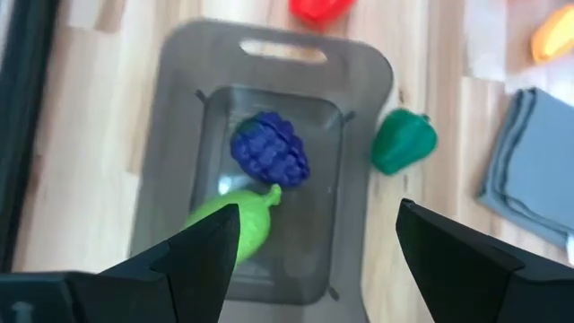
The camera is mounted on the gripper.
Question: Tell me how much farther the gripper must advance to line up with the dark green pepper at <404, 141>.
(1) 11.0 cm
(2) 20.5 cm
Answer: (1)

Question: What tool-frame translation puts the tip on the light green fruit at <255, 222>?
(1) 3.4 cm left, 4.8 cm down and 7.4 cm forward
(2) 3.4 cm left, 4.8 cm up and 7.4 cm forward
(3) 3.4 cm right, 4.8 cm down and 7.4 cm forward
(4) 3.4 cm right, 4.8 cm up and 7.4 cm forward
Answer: (1)

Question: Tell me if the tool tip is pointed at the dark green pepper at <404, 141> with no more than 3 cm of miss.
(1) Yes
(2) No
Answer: (2)

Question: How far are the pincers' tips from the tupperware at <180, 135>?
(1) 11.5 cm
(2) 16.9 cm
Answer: (2)

